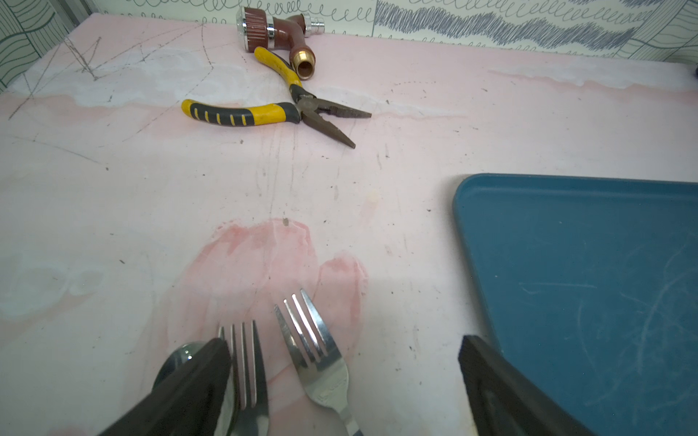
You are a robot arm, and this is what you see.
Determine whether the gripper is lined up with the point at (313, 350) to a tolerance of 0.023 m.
no
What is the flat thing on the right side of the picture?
A blue tray
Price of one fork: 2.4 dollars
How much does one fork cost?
2.4 dollars
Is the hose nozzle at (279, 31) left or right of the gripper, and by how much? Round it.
0.07 m left or so.
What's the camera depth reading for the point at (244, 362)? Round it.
The depth is 0.12 m.
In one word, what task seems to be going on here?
Sorting
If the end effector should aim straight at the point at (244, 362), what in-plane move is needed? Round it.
Move the gripper 0.05 m left and 0.03 m down.
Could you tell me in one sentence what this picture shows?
A gripper is held over a stained, pale tabletop with metal cutlery, a blue tray, a pair of pliers and a brass-coloured fitting on it.
